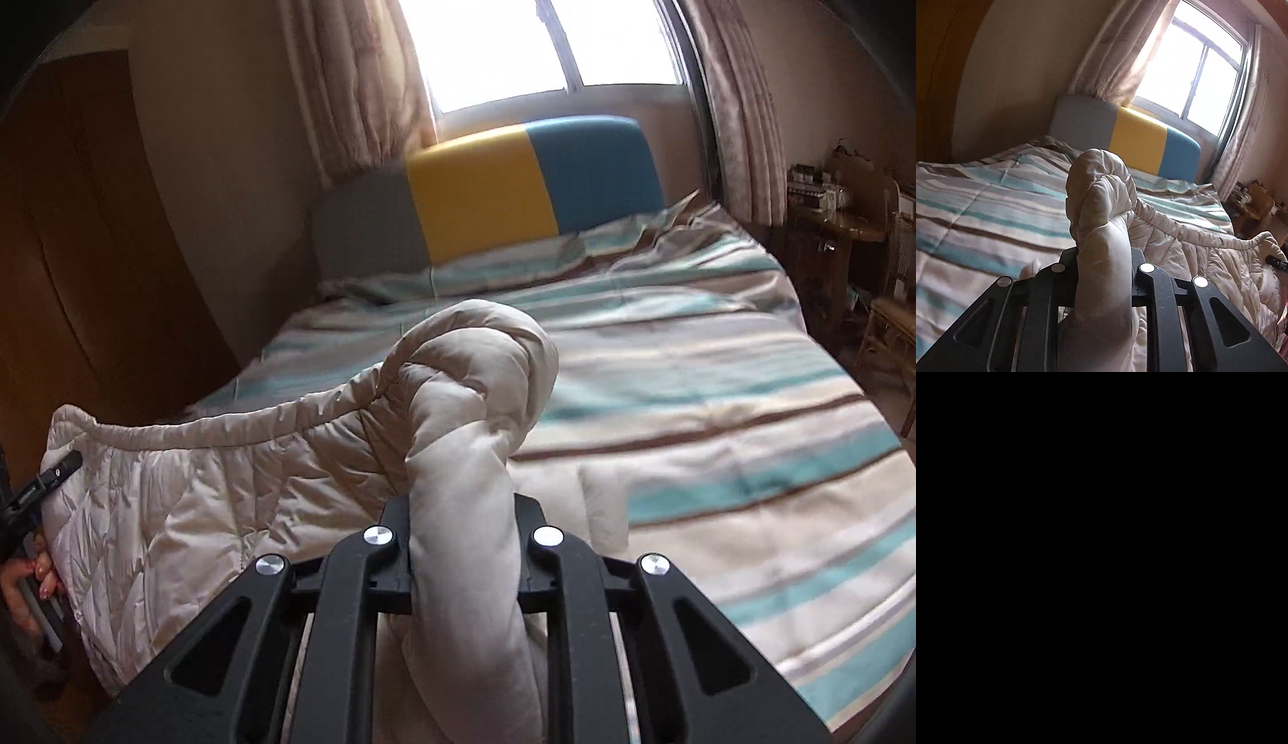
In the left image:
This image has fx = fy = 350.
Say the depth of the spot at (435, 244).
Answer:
0.967m
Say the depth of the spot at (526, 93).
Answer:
0.978m
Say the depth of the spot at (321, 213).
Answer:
0.991m
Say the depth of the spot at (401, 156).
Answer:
0.970m
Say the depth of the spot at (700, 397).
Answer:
0.298m
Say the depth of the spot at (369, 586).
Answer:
0.064m
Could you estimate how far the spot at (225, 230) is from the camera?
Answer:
1.290m
